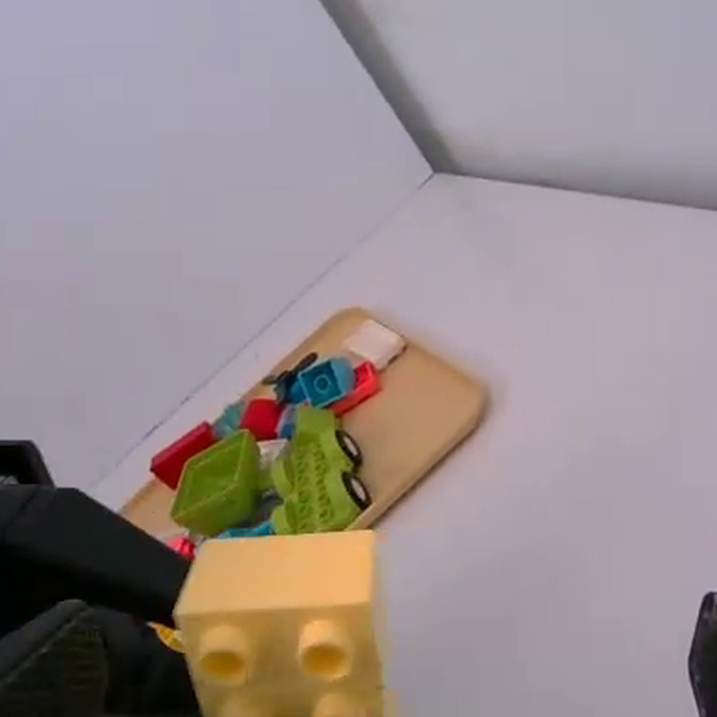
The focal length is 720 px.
Operator: Is the claim 'the green car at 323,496 is nearer the camera than the yellow block at 274,613' true?
Robot: no
Operator: To make 'the yellow block at 274,613 is ___ the camera than the green car' false, which would you put in the blank, closer to or farther from?
Robot: farther from
Operator: If the image gets a direction arrow showing which way the green car must move to reach the gripper, does it point left or right?
Robot: right
